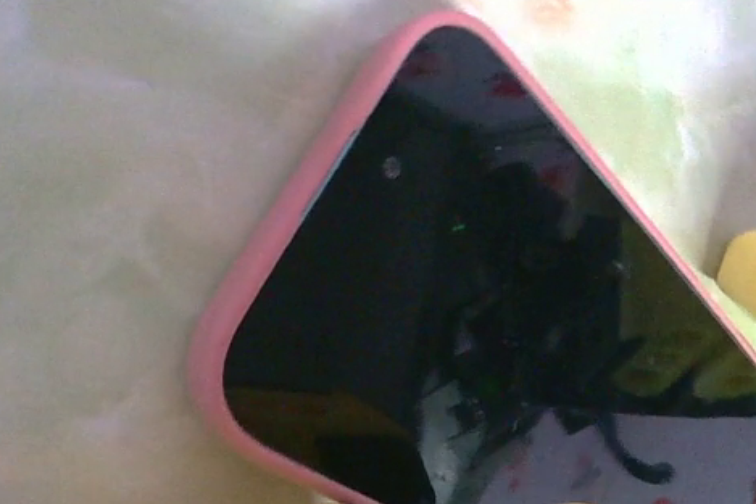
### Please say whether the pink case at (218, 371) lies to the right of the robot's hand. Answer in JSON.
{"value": false}

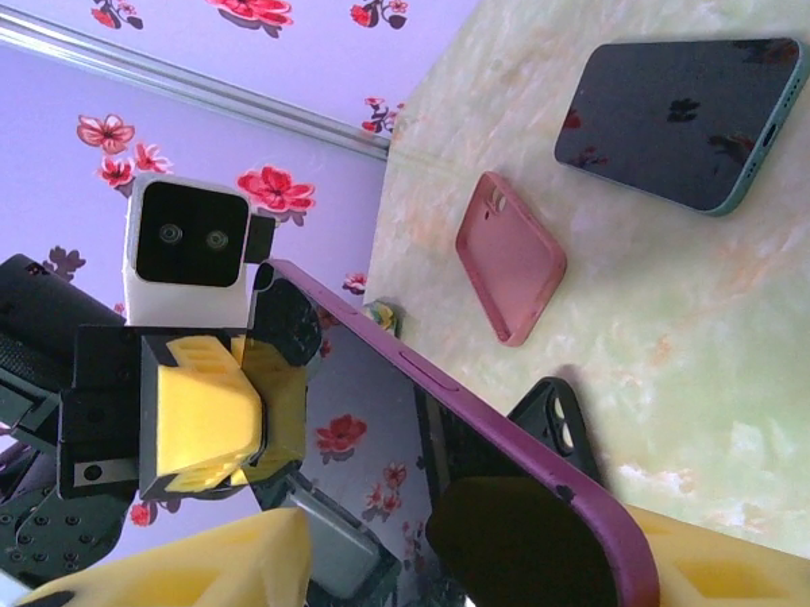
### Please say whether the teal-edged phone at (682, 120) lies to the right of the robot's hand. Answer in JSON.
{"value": true}

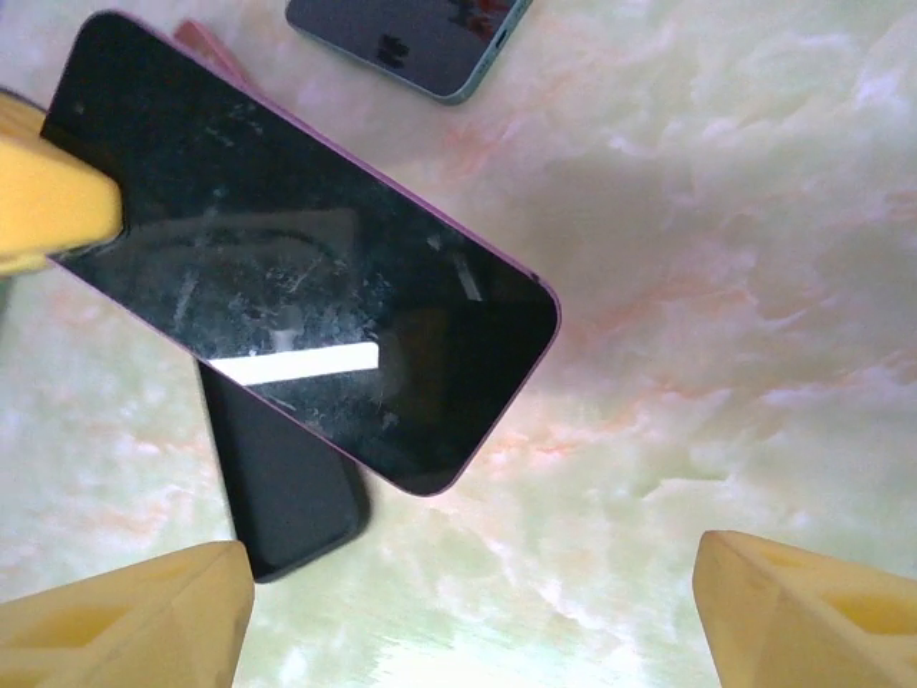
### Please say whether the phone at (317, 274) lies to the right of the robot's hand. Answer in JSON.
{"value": false}

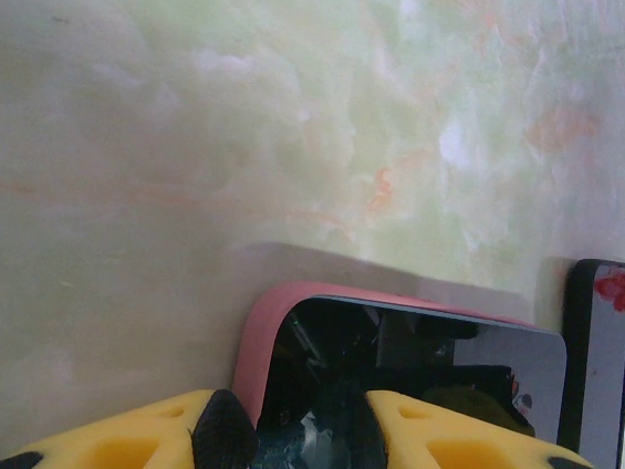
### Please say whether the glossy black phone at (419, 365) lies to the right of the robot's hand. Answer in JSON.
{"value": true}

